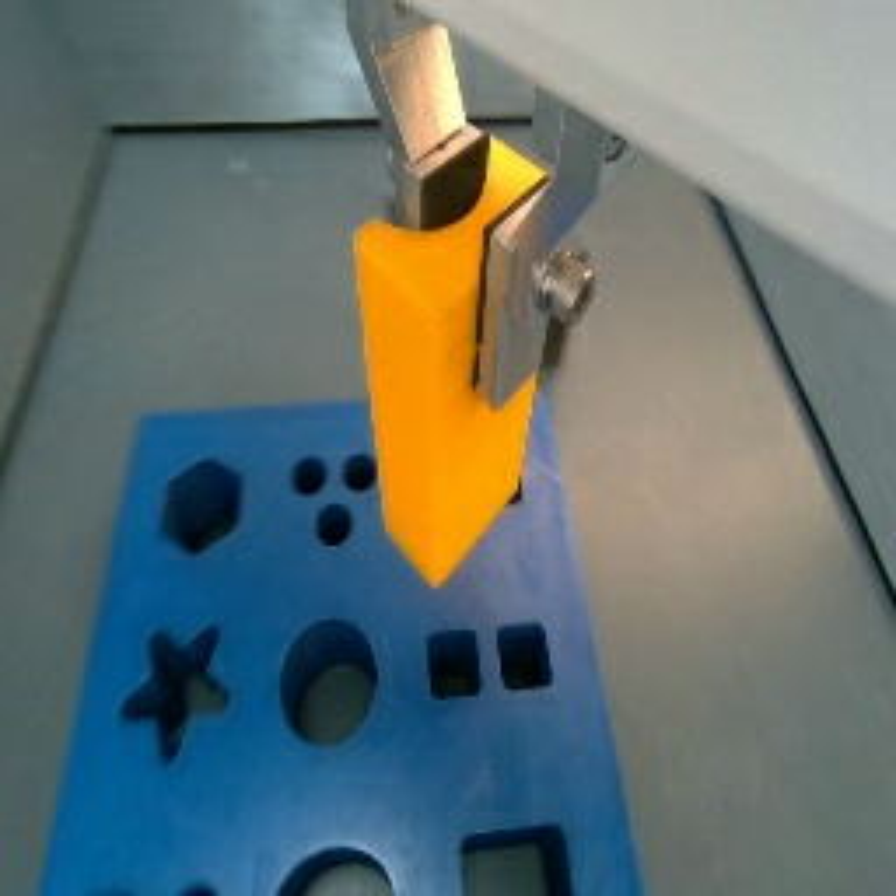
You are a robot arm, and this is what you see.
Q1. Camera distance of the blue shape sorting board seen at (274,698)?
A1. about 23.8 centimeters

